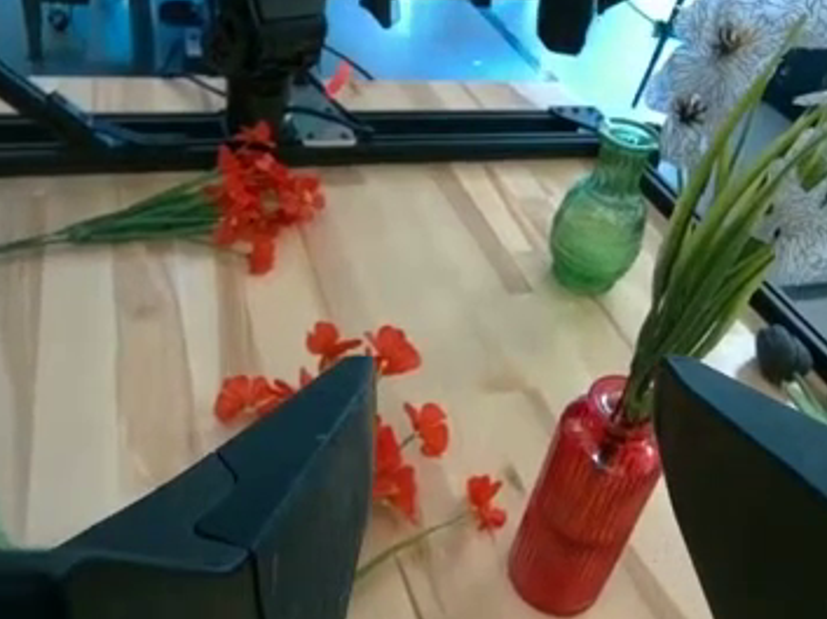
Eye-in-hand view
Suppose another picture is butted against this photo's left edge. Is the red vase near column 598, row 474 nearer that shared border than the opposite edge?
no

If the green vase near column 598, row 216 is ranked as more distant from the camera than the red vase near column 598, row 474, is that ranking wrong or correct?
correct

